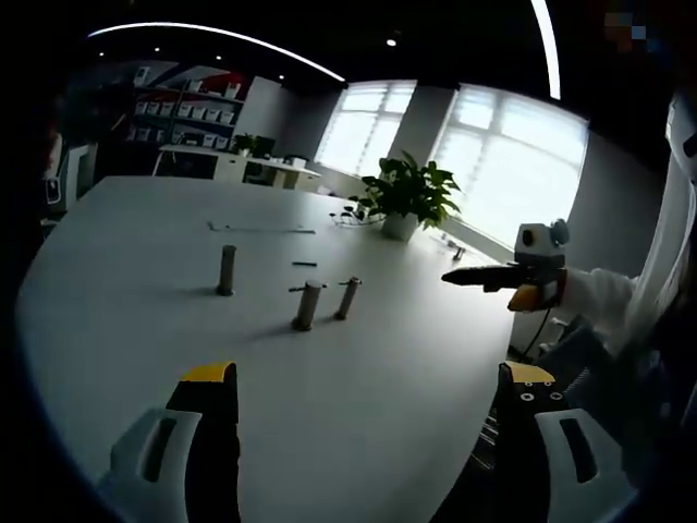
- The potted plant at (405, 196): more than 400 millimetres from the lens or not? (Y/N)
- Y
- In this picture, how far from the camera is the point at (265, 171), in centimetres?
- roughly 405.0 centimetres
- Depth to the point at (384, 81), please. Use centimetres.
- roughly 307.2 centimetres
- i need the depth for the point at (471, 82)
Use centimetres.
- roughly 201.8 centimetres
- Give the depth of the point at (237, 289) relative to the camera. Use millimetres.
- roughly 287 millimetres
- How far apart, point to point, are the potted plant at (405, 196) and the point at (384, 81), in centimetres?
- roughly 370.0 centimetres
